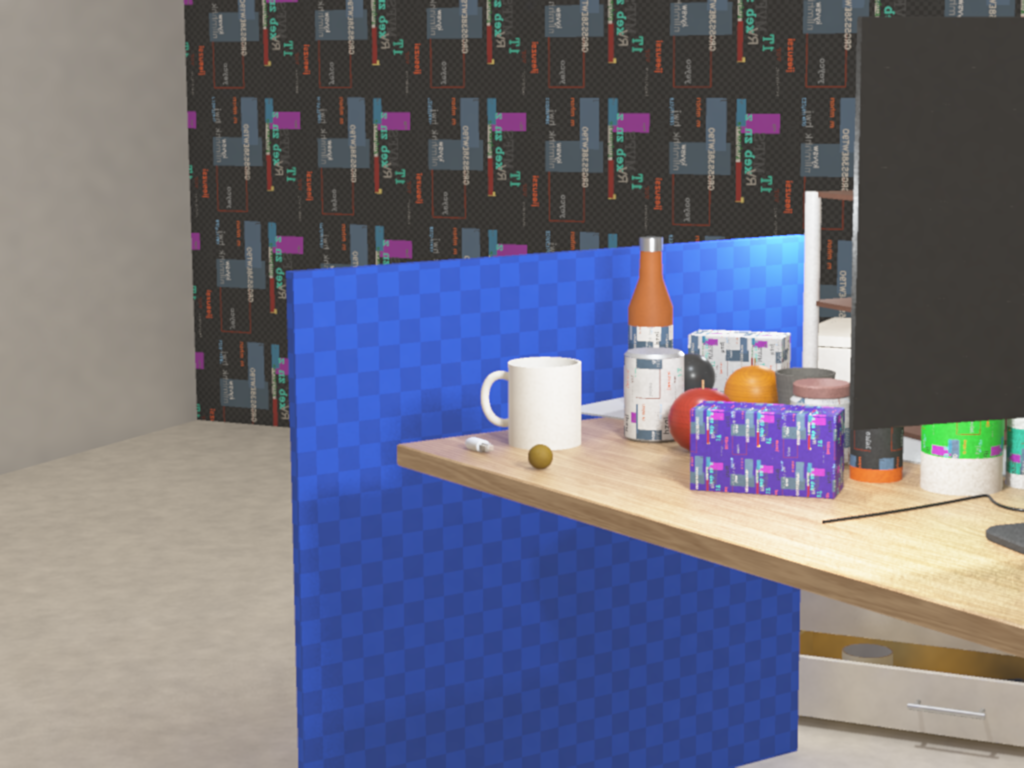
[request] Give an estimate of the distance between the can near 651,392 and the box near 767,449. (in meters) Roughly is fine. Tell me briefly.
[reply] Close to 0.3 metres.
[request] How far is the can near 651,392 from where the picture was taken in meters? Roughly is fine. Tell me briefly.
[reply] Estimated at 2.4 metres.
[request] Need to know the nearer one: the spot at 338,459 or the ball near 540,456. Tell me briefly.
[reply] It's the ball near 540,456.
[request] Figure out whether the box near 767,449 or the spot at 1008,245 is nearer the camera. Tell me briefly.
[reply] It's the spot at 1008,245.
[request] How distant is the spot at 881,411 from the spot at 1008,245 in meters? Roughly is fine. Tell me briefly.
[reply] Estimated: 0.2 metres.
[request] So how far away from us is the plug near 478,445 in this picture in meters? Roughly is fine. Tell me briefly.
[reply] The camera is 2.4 metres from the plug near 478,445.
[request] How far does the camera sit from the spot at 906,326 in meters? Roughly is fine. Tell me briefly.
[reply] Looks like 1.8 metres.
